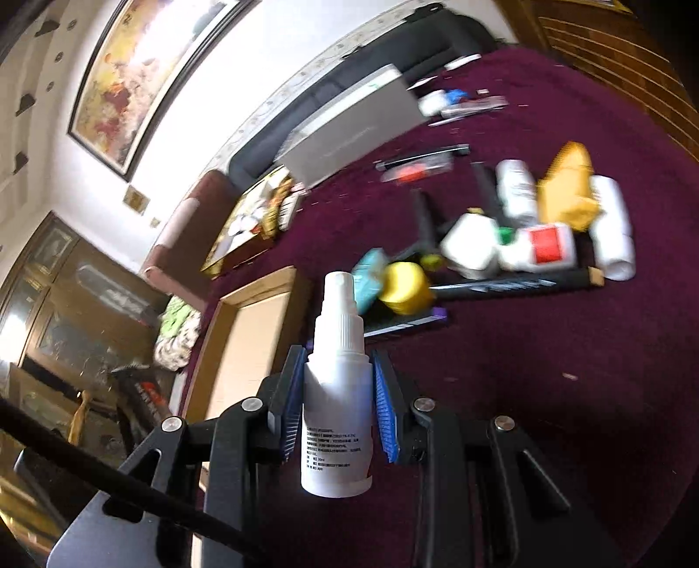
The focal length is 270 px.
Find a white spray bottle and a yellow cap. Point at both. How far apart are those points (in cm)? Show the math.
White spray bottle: at (338, 387), depth ≈ 9.3 cm
Yellow cap: at (406, 292), depth ≈ 20.4 cm
Gap across the image ≈ 6.2 cm
Depth gap = 20.4 - 9.3 = 11.1 cm
Straight-line distance = sqrt(gap across the image^2 + depth gap^2) = sqrt(6.2^2 + 11.1^2) = 12.7 cm
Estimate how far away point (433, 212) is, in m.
0.270
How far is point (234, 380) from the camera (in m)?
0.353
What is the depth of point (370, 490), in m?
0.161
